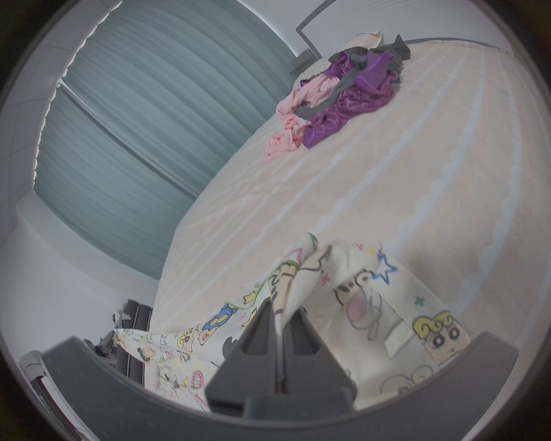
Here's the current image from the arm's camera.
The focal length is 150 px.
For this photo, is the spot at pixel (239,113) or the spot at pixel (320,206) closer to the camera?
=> The closer one is the spot at pixel (320,206).
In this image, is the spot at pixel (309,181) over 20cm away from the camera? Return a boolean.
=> true
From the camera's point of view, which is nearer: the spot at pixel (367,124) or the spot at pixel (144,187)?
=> The spot at pixel (367,124) is closest.
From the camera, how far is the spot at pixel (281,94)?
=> The camera is 120.5cm from the spot at pixel (281,94).
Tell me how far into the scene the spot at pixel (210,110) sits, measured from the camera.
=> The camera is 109.2cm from the spot at pixel (210,110).
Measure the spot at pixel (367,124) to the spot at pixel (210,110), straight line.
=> Just about 141.8cm.
